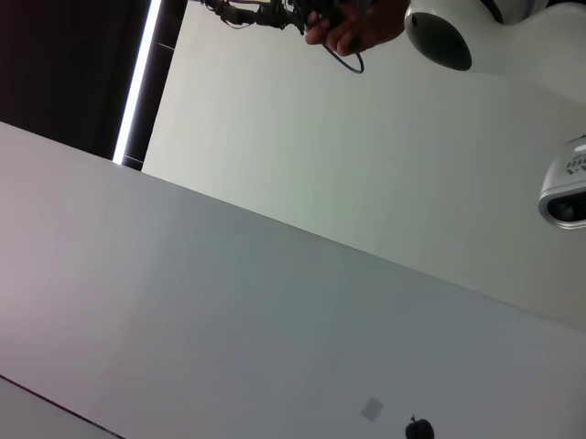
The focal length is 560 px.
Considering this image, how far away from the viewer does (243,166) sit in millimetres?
2482

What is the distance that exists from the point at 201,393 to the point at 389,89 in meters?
1.788

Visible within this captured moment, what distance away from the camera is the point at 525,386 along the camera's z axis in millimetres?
729

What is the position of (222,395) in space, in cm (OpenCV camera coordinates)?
(-9.3, 25.2, 81.4)

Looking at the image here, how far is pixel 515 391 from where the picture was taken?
2.398 ft

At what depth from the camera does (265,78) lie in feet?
8.108

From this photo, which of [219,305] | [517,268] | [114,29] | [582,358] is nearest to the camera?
[582,358]

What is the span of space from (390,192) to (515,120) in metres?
0.549

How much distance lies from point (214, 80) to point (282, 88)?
1.091 feet

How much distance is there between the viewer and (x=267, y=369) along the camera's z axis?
31.58 inches

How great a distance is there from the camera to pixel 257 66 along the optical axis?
8.154 feet

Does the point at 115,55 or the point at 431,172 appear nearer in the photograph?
the point at 431,172

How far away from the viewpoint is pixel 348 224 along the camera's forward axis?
91.77 inches

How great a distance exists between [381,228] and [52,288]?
5.217 ft

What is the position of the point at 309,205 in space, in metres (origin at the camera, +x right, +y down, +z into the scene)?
(0.095, -0.073, 2.380)

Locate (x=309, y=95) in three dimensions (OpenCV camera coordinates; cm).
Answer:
(10.0, -54.7, 240.6)

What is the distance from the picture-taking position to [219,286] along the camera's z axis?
2.744 feet

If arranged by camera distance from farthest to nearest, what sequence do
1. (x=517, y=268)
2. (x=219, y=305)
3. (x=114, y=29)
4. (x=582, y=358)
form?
(x=114, y=29), (x=517, y=268), (x=219, y=305), (x=582, y=358)

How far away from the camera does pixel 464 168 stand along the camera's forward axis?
7.290 ft

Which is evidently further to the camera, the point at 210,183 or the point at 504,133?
the point at 210,183

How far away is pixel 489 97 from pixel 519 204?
0.439m

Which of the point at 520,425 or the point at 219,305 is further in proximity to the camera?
the point at 219,305

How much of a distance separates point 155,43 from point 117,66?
26.2cm
